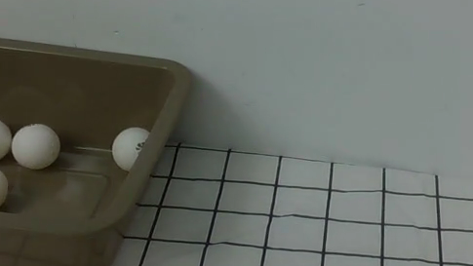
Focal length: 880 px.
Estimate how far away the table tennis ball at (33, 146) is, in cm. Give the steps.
Actual size ≈ 4.1 cm
Opposite edges: (11, 146), (59, 146)
Size in the image = 59 - 11 = 48 px
Depth = focal length · actual size / size in the image = 880 · 4.1 / 48 = 75.2 cm
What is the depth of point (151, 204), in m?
0.76
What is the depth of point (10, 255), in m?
0.65
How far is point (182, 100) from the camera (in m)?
0.74
